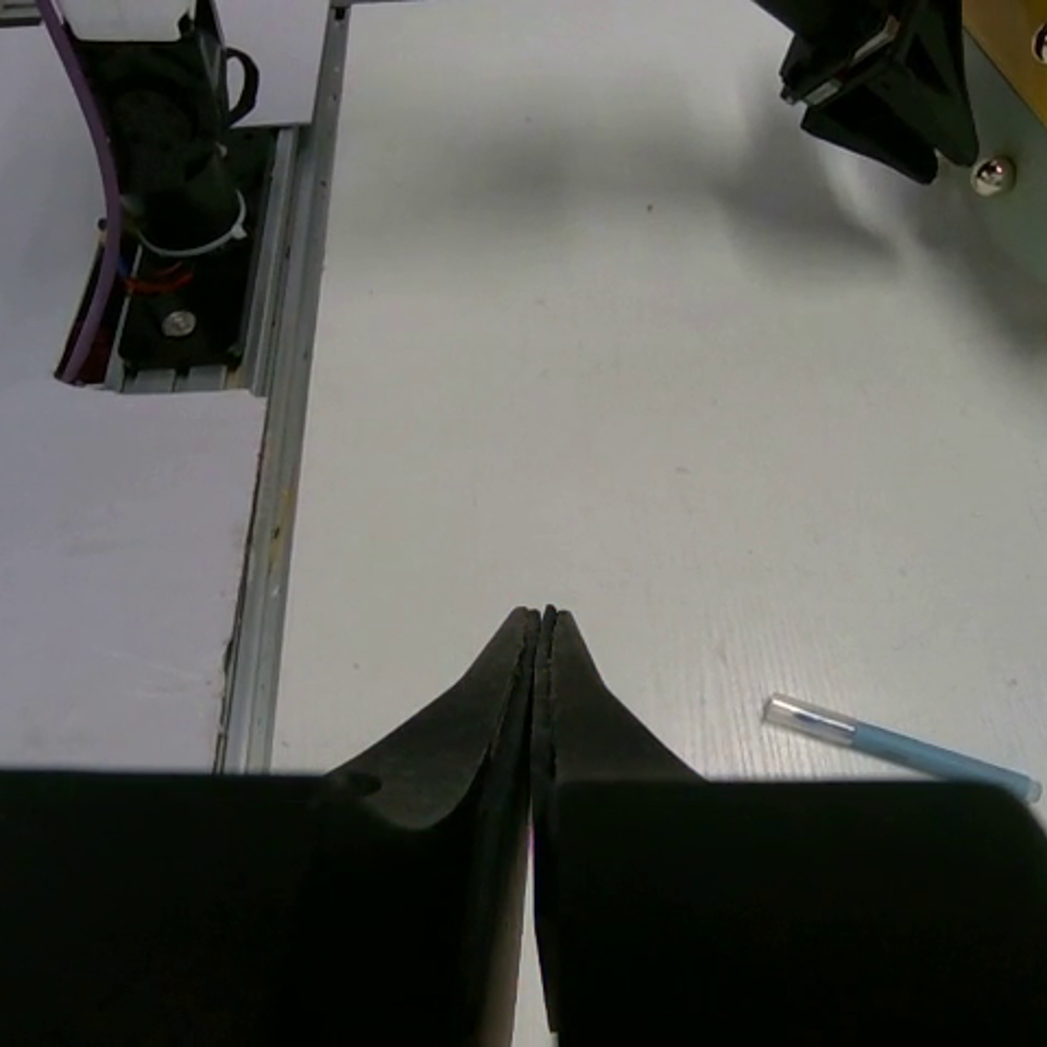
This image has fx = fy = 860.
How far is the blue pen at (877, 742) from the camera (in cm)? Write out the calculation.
Physical span: about 12.3 cm
Opposite edges: (764, 705), (1040, 796)
Span in pixels = sqrt((1040 - 764)^2 + (796 - 705)^2) = 291 px
Depth = focal length * physical span / span in pixels = 860 * 12.3 / 291 = 36.4 cm
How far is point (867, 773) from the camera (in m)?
0.374
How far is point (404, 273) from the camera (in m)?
0.525
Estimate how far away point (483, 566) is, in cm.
42.7
